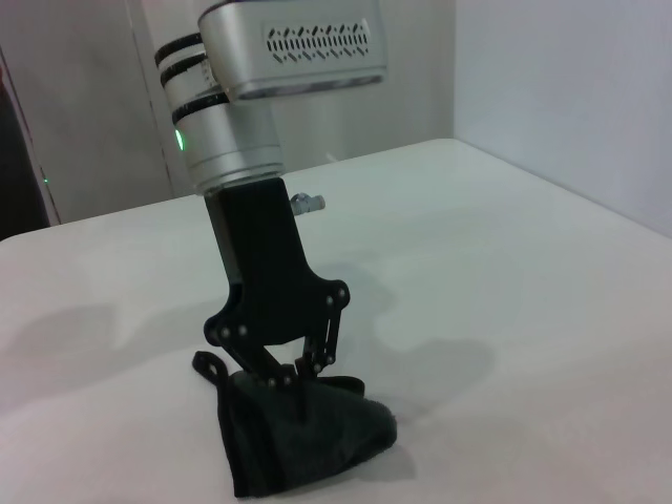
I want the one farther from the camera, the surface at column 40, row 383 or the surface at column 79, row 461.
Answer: the surface at column 40, row 383
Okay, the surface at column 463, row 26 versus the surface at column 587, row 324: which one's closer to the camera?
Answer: the surface at column 587, row 324
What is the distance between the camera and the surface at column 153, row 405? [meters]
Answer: ~0.444m
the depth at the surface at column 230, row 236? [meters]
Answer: ~0.328m
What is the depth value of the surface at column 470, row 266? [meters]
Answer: ~0.576m
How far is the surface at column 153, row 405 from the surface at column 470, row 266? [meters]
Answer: ~0.296m
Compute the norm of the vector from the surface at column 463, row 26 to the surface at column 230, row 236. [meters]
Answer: ~0.576m
